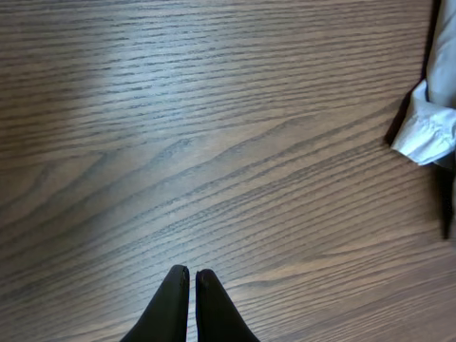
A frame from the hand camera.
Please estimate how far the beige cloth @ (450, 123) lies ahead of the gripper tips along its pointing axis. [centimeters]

16.2 cm

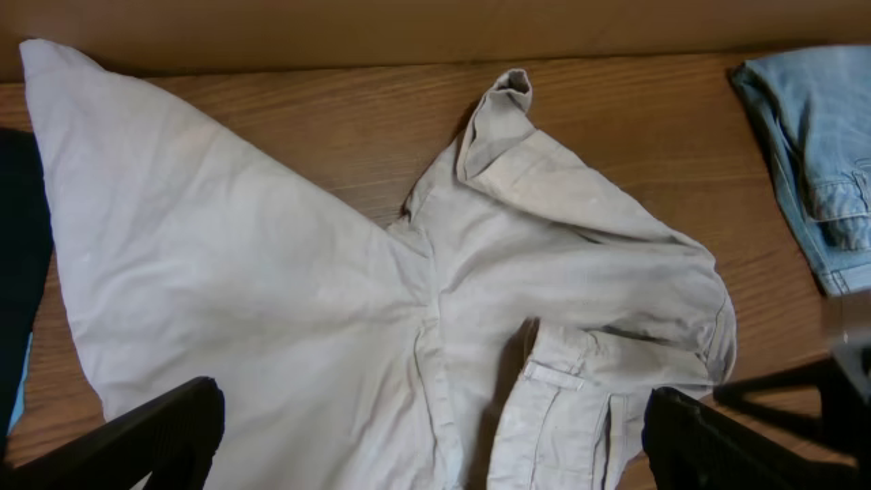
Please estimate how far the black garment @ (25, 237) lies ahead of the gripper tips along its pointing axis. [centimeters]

22.6 cm

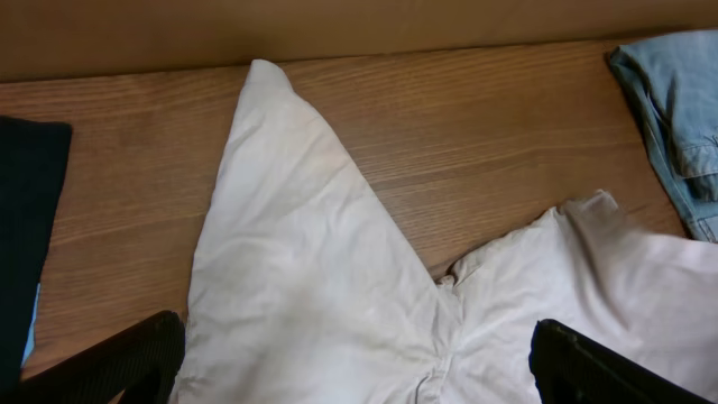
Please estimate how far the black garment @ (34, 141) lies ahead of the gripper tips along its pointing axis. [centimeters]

26.4 cm

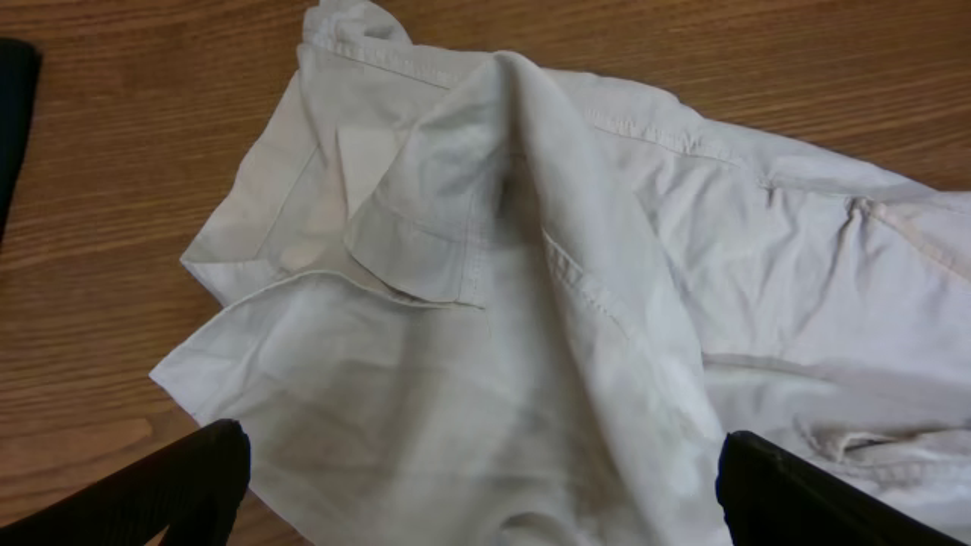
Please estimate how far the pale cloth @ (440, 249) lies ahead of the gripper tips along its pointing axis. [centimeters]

16.2 cm

